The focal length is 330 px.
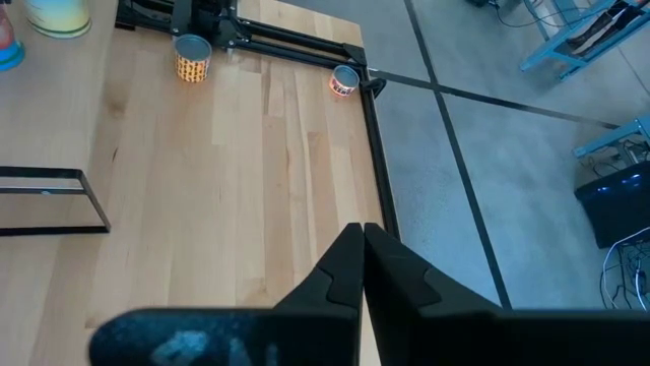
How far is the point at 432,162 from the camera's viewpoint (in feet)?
6.74

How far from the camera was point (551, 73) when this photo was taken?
10.720 ft

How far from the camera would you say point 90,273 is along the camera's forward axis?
443mm

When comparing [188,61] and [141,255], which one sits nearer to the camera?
[141,255]

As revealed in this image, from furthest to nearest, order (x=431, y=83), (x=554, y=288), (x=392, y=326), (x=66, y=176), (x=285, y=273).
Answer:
(x=431, y=83), (x=554, y=288), (x=285, y=273), (x=66, y=176), (x=392, y=326)

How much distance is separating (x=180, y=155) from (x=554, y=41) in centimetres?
343.3

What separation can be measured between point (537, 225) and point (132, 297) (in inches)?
95.58

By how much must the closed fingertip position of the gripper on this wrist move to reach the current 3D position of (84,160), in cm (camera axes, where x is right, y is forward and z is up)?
(-27.9, 25.3, 4.0)

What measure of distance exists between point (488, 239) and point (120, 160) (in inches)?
77.34

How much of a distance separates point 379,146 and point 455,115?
1.86 m

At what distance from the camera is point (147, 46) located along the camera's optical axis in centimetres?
63.2

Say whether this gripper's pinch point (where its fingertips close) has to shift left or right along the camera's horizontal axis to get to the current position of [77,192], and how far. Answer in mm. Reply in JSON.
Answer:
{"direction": "left", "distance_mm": 276}

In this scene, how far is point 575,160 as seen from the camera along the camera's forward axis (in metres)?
2.73

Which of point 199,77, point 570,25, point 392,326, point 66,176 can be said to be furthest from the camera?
point 570,25

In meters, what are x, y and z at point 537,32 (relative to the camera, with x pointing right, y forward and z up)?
(2.308, 3.556, 1.603)

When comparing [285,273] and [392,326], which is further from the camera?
[285,273]

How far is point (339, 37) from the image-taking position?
864mm

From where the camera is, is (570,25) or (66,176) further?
(570,25)

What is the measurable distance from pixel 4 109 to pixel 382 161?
59.8 centimetres

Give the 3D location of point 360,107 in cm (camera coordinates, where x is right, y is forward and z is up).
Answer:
(8.0, 78.4, 17.1)

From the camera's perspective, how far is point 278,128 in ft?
2.19

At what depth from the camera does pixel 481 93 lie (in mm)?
2635

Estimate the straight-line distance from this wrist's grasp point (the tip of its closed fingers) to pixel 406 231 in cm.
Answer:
170.0

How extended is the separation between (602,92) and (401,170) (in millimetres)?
3128

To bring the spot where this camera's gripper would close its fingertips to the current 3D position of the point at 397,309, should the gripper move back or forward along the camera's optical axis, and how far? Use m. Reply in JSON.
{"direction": "back", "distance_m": 0.044}

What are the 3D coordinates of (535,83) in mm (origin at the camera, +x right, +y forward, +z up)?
(1962, 3056, 891)

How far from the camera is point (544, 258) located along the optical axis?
207.9cm
